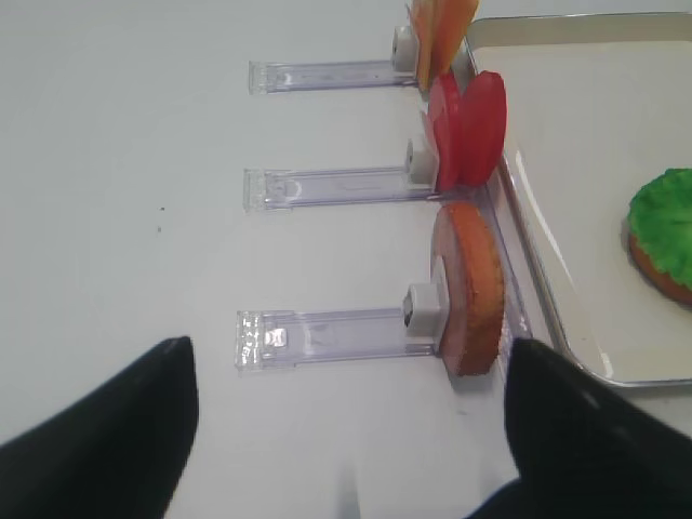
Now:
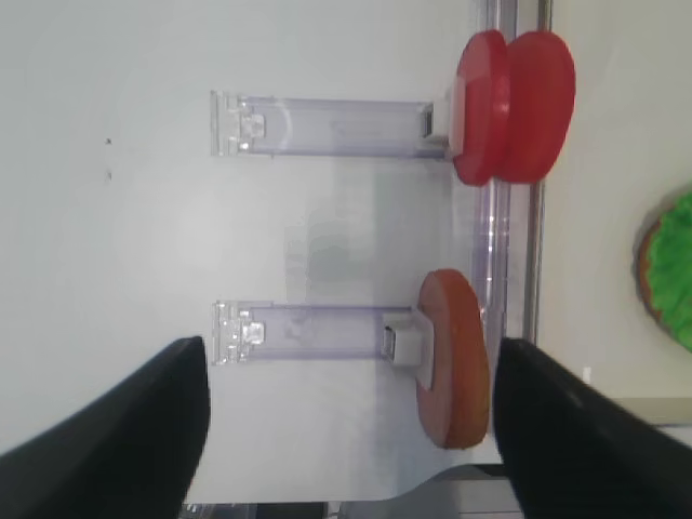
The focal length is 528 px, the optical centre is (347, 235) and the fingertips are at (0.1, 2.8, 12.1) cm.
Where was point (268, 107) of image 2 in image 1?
[286, 179]
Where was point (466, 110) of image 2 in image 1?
[435, 131]
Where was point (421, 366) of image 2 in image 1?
[439, 311]
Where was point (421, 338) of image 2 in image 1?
[436, 286]
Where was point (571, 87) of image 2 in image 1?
[503, 99]
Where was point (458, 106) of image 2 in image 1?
[429, 133]
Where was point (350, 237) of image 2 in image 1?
[357, 260]
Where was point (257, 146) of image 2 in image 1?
[279, 200]
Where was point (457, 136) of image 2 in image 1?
[432, 147]
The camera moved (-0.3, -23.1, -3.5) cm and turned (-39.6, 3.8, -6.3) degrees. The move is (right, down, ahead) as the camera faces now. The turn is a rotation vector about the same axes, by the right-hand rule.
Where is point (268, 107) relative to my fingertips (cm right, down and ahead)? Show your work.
Same point in image 1: (286, 179)
Lens distortion: small
Without the rotation = (286, 179) rotated by (39.6, -3.8, 6.3) degrees = (251, -323)
Parallax in y = -323 - 107 = -430 px
Pixels from centre = -323 - 235 = -558 px
Depth = (focal length × move down - pixels from centre × move ahead) / parallax = (528 × (-23.1) - (-558) × (-3.5)) / (-430) = (-12196.8 - 1953) / (-430) = -14149.8 / (-430) = 32.9 cm
Right of the camera = (x - centre x) × depth / focal length = (268 - 347) × 32.9 / 528 = -4.9 cm
Down from the camera = (y - centre y) × depth / focal length = (107 - 235) × 32.9 / 528 = -8.0 cm
Offset = (right, down, depth) - fingertips = (-4.9, -8.0, 32.9) - (0.1, 2.8, 12.1) = (-5.0, -10.8, 20.8) cm
Would closing now pinch that exact spot? no
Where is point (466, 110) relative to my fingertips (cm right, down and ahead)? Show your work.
Same point in image 1: (435, 131)
Lens distortion: small
Without the rotation = (435, 131) rotated by (39.6, -3.8, 6.3) degrees = (479, -386)
Parallax in y = -386 - 110 = -496 px
Pixels from centre = -386 - 235 = -621 px
Depth = (focal length × move down - pixels from centre × move ahead) / parallax = (528 × (-23.1) - (-621) × (-3.5)) / (-496) = (-12196.8 - 2173.5) / (-496) = -14370.3 / (-496) = 29.0 cm
Right of the camera = (x - centre x) × depth / focal length = (466 - 347) × 29.0 / 528 = 6.5 cm
Down from the camera = (y - centre y) × depth / focal length = (110 - 235) × 29.0 / 528 = -6.9 cm
Offset = (right, down, depth) - fingertips = (6.5, -6.9, 29.0) - (0.1, 2.8, 12.1) = (6.4, -9.7, 16.9) cm
Would closing now pinch that exact spot? no
